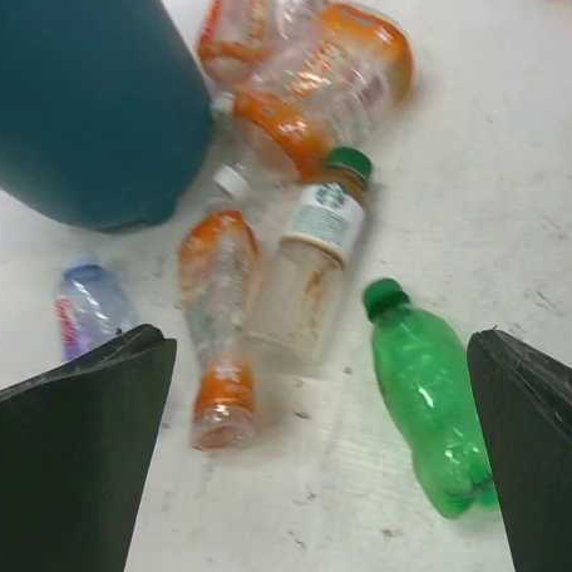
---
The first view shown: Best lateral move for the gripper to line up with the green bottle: right.
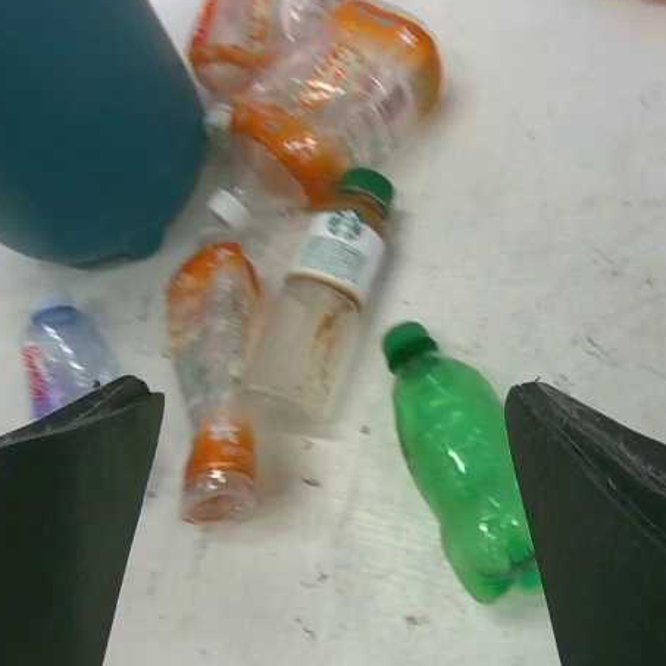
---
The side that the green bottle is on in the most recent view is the right.
